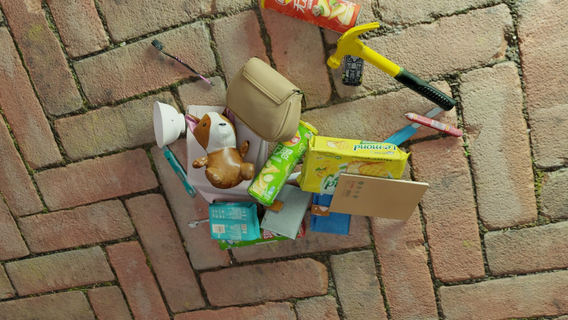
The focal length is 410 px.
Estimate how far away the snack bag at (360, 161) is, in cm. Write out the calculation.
Edge pixels: (303, 163), (402, 173)
True size across the line of sight ≈ 23.8 cm
Apparent size = √((402 - 303)² + (173 - 163)²) = 100 px
Distance from the camera = focal length × true size / apparent size = 410 × 23.8 / 100 = 97.6 cm
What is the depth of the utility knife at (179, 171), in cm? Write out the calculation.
Edge pixels: (163, 146), (195, 196)
True size across the line of sight ≈ 16.2 cm
Apparent size = √((195 - 163)² + (196 - 146)²) = 59 px
Distance from the camera = focal length × true size / apparent size = 410 × 16.2 / 59 = 112.6 cm
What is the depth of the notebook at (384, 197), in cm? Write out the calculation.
Edge pixels: (334, 191), (420, 200)
True size across the line of sight ≈ 20.8 cm
Apparent size = √((420 - 334)² + (200 - 191)²) = 86 px
Distance from the camera = focal length × true size / apparent size = 410 × 20.8 / 86 = 99.2 cm
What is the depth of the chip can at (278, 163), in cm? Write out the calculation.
Edge pixels: (308, 122), (257, 200)
True size across the line of sight ≈ 22.4 cm
Apparent size = √((308 - 257)² + (200 - 122)²) = 93 px
Distance from the camera = focal length × true size / apparent size = 410 × 22.4 / 93 = 98.8 cm
